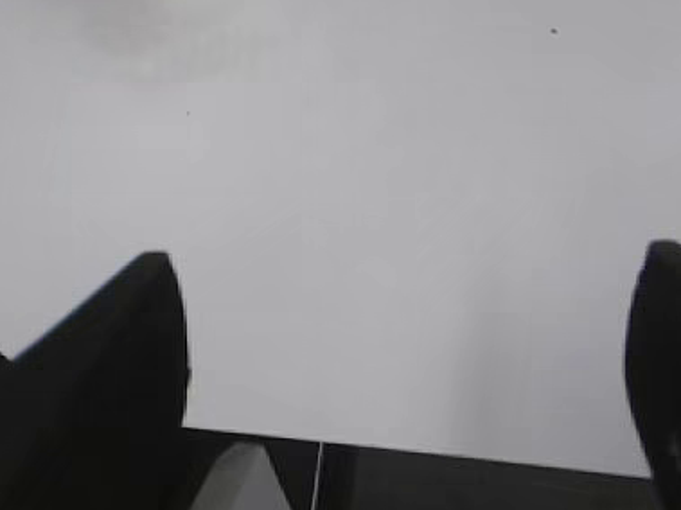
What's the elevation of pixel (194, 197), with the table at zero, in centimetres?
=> approx. 0.0 cm
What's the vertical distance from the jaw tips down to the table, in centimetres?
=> approx. 19.6 cm
